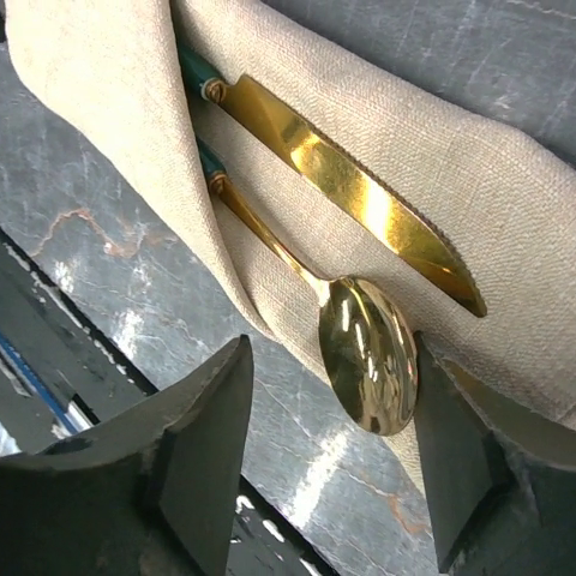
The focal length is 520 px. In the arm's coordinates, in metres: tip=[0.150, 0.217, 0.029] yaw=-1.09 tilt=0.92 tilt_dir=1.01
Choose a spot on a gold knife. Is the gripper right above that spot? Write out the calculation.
Gold knife: pixel (309, 153)
Where the gripper would land: (331, 348)
Error right in the picture ≈ -0.010 m
Error up in the picture ≈ 0.055 m
Picture right, in the arm's axes = (cos(yaw), sin(yaw)) = (cos(-1.09), sin(-1.09)) = (0.462, -0.887)
Picture up, in the arm's axes = (-sin(yaw), cos(yaw)) = (0.887, 0.462)
Move = error right × picture right + error up × picture up = -0.010 × (0.462, -0.887) + 0.055 × (0.887, 0.462) = (0.044, 0.034) m
New position = tip + move = (0.150, 0.217) + (0.044, 0.034) = (0.194, 0.251) m
Length of the move = √(0.044² + 0.034²) = 0.056 m
Lined up (within 0.02 m)? 0.056 ≥ 0.02, so no
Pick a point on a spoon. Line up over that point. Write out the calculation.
Spoon: pixel (366, 339)
Where the gripper would land: (331, 348)
Error right in the picture ≈ 0.015 m
Error up in the picture ≈ 0.006 m
Picture right, in the arm's axes = (cos(yaw), sin(yaw)) = (cos(-1.09), sin(-1.09)) = (0.462, -0.887)
Picture up, in the arm's axes = (-sin(yaw), cos(yaw)) = (0.887, 0.462)
Move = error right × picture right + error up × picture up = 0.015 × (0.462, -0.887) + 0.006 × (0.887, 0.462) = (0.012, -0.011) m
New position = tip + move = (0.150, 0.217) + (0.012, -0.011) = (0.162, 0.206) m
Length of the move = √(0.012² + (-0.011)²) = 0.016 m
Lined up before moving (within 0.02 m)? 0.016 < 0.02, so yes
